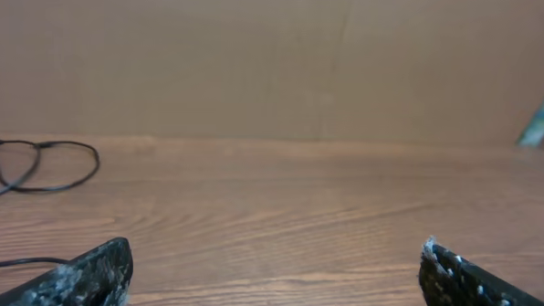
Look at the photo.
Find the depth of the surface at (187,134).
Answer:
25.5 inches.
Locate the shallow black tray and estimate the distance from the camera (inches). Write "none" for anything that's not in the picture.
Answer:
none
Point to a plain tan cardboard wall, then give the depth in inches. Write "none" for anything that's not in the picture.
Answer:
(260,60), 23.8 inches
How much is the distance from the surface at (118,226) to the surface at (106,236)?
Answer:
~0.8 inches
